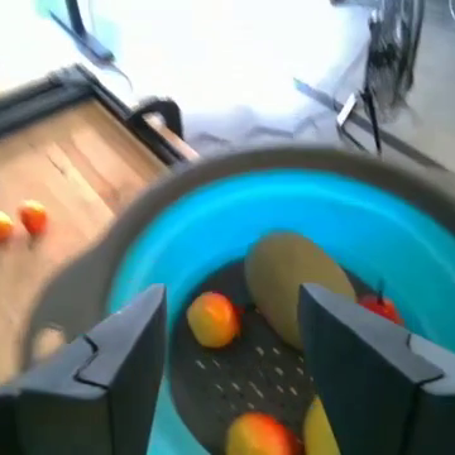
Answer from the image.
Input: Which of the yellow-green fruit at (288, 263) or the orange-red fruit at (212, 317) could be slid left, as the camera sees it, without getting any closer to the other?
Output: the orange-red fruit
Input: A box must be placed so both the orange-red fruit at (212, 317) and the yellow-green fruit at (288, 263) are to its right in the image. Which one should it sit just beside, the orange-red fruit at (212, 317) or the yellow-green fruit at (288, 263)?
Output: the orange-red fruit
